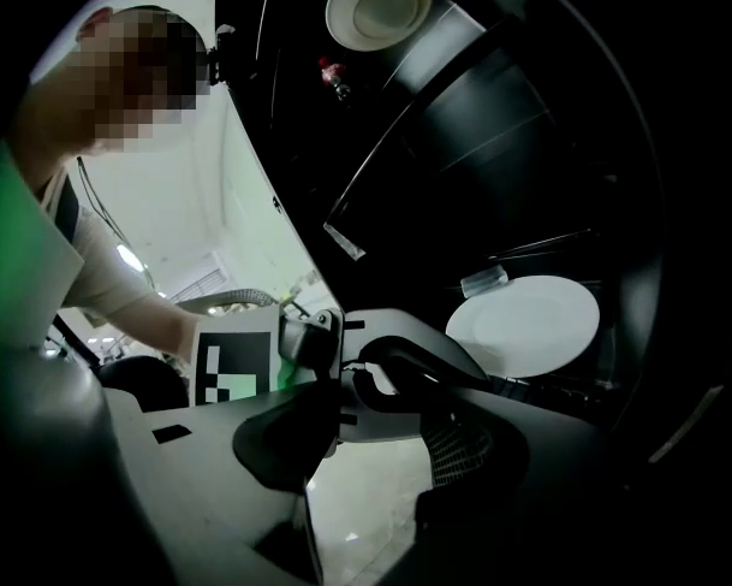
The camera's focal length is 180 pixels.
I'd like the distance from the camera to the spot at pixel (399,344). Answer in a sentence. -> The camera sees the spot at pixel (399,344) at a depth of 0.122 metres.
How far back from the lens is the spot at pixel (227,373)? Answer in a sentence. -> Seen from the camera, the spot at pixel (227,373) lies at a depth of 0.091 metres.
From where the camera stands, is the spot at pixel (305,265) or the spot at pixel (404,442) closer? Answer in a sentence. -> In the depth comparison of the spot at pixel (305,265) and the spot at pixel (404,442), the closer one is the spot at pixel (404,442).
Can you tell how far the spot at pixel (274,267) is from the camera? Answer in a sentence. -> The spot at pixel (274,267) sits 2.002 metres from the camera.
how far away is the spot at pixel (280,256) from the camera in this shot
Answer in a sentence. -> From the viewpoint of this photo, the spot at pixel (280,256) is 1.730 metres away.
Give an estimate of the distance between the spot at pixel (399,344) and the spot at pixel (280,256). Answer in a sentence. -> Between the spot at pixel (399,344) and the spot at pixel (280,256), the distance is 1.873 metres.
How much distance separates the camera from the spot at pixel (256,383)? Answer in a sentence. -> The distance from the camera to the spot at pixel (256,383) comes out to 0.092 metres.
